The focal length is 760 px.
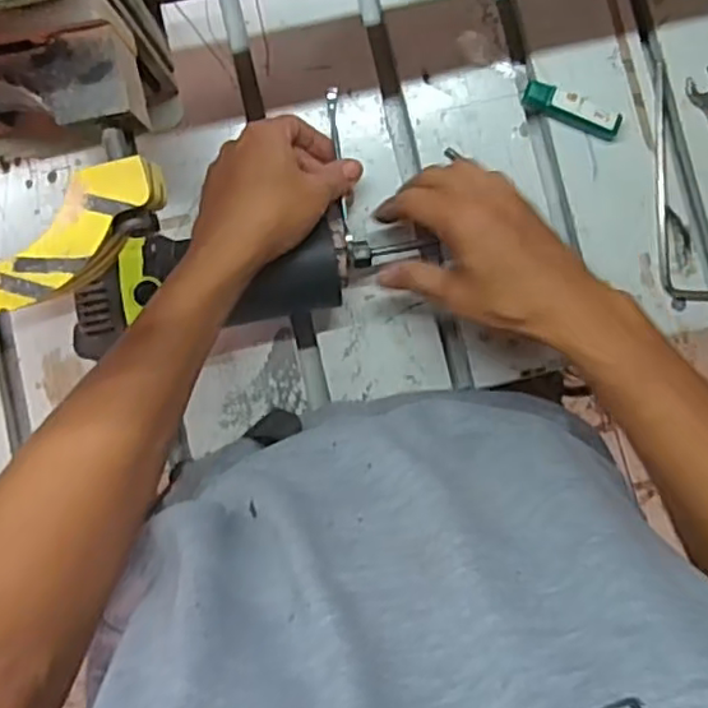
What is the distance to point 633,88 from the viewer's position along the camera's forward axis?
55.2 centimetres

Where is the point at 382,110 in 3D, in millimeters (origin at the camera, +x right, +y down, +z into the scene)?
(21, -185, 548)

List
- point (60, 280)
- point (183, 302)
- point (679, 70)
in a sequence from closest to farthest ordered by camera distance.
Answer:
1. point (60, 280)
2. point (183, 302)
3. point (679, 70)

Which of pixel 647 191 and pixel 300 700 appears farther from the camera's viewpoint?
pixel 647 191

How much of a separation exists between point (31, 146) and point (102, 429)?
17.8 centimetres

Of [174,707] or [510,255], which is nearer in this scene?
[174,707]

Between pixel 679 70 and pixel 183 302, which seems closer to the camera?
pixel 183 302

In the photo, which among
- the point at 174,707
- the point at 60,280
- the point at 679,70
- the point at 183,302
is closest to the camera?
the point at 174,707

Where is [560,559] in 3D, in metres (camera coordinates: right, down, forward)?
(0.078, 0.073, 0.304)

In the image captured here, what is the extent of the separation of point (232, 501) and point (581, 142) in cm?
35.9

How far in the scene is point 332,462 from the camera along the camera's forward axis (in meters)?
0.415

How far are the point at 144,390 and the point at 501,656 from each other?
218 mm

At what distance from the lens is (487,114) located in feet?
1.810

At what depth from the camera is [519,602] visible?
284mm

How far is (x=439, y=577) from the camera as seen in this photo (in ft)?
1.028

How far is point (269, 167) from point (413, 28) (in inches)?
7.60

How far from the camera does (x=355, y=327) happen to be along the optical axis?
1.851ft

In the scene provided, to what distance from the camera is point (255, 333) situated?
0.561 metres

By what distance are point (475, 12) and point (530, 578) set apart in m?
0.424

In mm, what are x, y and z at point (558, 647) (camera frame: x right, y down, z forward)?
(64, 88, 261)

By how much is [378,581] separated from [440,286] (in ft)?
0.660

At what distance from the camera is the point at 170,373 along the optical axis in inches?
16.14

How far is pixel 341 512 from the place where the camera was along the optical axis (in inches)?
14.56
